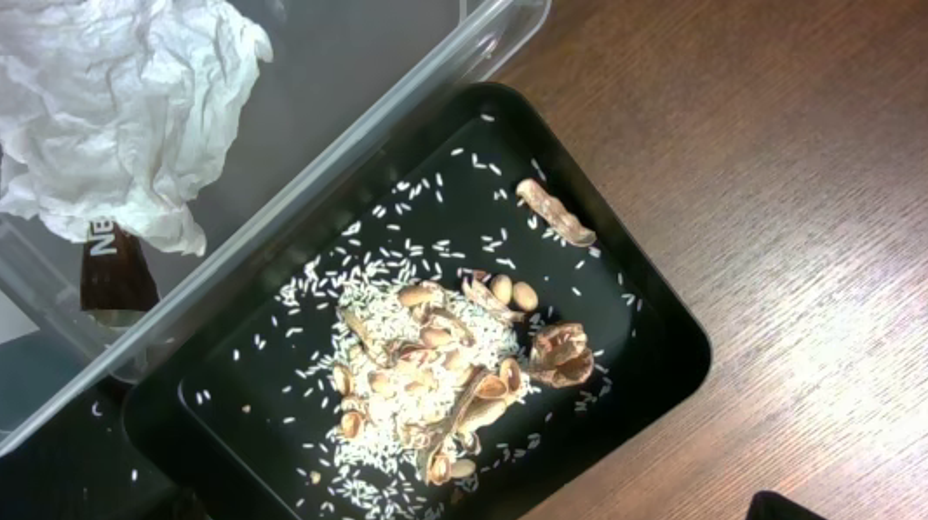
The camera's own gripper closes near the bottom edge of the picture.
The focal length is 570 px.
I'm aiming for the tissue at <103, 80>: left or right from here?
Answer: Left
From this vantage point, how far off is the tissue at <103, 80>? I need it in cm.
Answer: 23.9 cm
